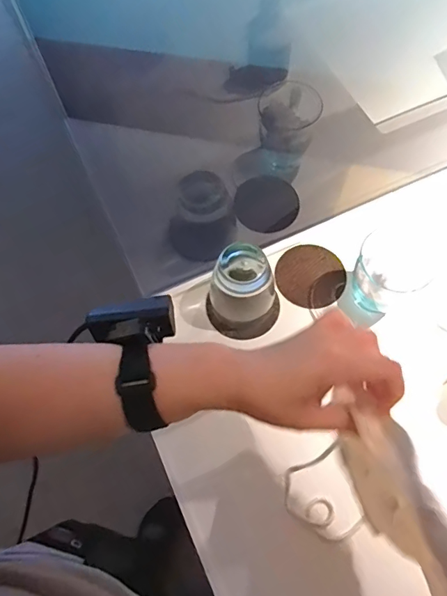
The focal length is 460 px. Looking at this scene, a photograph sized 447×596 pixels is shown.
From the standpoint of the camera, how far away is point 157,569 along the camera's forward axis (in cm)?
110.9

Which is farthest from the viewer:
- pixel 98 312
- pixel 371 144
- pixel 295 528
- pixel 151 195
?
pixel 371 144

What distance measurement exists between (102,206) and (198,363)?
29.3 cm

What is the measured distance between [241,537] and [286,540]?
0.05 m

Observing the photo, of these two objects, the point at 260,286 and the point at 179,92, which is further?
the point at 179,92

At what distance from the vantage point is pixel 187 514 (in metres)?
0.51

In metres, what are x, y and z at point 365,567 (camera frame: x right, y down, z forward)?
(0.176, 0.333, 0.566)

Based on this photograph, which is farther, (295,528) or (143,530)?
(143,530)

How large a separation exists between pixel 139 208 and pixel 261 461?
0.34 metres

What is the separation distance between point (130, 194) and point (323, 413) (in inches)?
14.12

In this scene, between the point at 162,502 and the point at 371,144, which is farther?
the point at 162,502

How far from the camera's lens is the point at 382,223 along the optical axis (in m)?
0.66

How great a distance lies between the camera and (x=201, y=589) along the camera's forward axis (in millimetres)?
1074

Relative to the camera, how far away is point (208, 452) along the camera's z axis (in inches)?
21.50

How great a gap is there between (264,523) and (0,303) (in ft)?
1.41

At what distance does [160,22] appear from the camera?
772mm

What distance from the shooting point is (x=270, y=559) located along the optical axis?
1.634ft

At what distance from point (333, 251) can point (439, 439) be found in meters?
0.27

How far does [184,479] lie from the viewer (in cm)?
53.3

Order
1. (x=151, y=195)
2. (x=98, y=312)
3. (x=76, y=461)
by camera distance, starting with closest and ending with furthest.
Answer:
1. (x=98, y=312)
2. (x=151, y=195)
3. (x=76, y=461)

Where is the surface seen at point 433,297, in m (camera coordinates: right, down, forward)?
(0.276, 0.000, 0.604)

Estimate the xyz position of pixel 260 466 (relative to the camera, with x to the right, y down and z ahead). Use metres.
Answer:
(0.044, 0.197, 0.536)

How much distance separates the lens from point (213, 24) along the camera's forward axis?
0.84m
